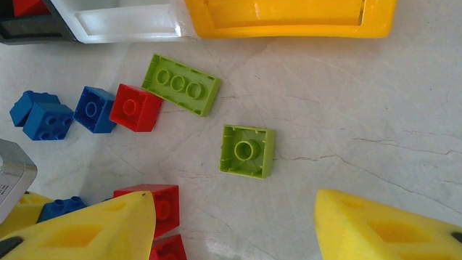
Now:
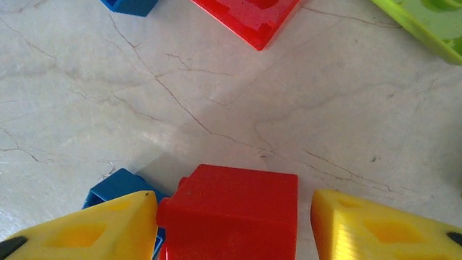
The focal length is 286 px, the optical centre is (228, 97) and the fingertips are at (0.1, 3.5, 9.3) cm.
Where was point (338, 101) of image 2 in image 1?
[182, 144]
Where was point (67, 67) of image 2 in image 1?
[87, 164]
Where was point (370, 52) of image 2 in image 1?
[187, 121]
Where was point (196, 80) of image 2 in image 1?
[134, 152]
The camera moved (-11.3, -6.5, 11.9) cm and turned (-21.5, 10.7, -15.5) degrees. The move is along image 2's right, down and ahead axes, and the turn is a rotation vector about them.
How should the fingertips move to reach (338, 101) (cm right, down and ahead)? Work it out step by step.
In image 1: (182, 144)
Lens distortion: small
Corrected for the turn = (182, 144) rotated by (21.5, -10.7, 15.5) degrees = (127, 13)
Parallax in x = 127 - 338 = -211 px
Pixels from centre = 127 - 228 = -101 px
Depth = (focal length * move right - pixels from centre * move ahead) / parallax = (286 * (-11.3) - (-101) * 11.9) / (-211) = (-3231.8 - (-1201.9)) / (-211) = -2029.9 / (-211) = 9.6 cm
Right of the camera = (x - centre x) * depth / focal length = (338 - 228) * 9.6 / 286 = 3.7 cm
Down from the camera = (y - centre y) * depth / focal length = (101 - 97) * 9.6 / 286 = 0.1 cm
From the fingertips = (right, down, depth) - fingertips = (3.7, 0.1, 9.6) - (0.1, 3.5, 9.3) = (3.6, -3.4, 0.3) cm
Would closing now pinch that exact spot? no
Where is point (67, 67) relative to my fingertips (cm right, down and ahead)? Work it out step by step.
In image 1: (87, 164)
Lens distortion: small
Corrected for the turn = (87, 164) rotated by (21.5, -10.7, 15.5) degrees = (12, 4)
Parallax in y = 4 - 67 = -63 px
Pixels from centre = 4 - 97 = -93 px
Depth = (focal length * move down - pixels from centre * move ahead) / parallax = (286 * (-6.5) - (-93) * 11.9) / (-63) = (-1859 - (-1106.7)) / (-63) = -752.3 / (-63) = 11.9 cm
Right of the camera = (x - centre x) * depth / focal length = (67 - 228) * 11.9 / 286 = -6.7 cm
Down from the camera = (y - centre y) * depth / focal length = (67 - 97) * 11.9 / 286 = -1.2 cm
From the fingertips = (right, down, depth) - fingertips = (-6.7, -1.2, 11.9) - (0.1, 3.5, 9.3) = (-6.8, -4.7, 2.6) cm
Would closing now pinch that exact spot? no
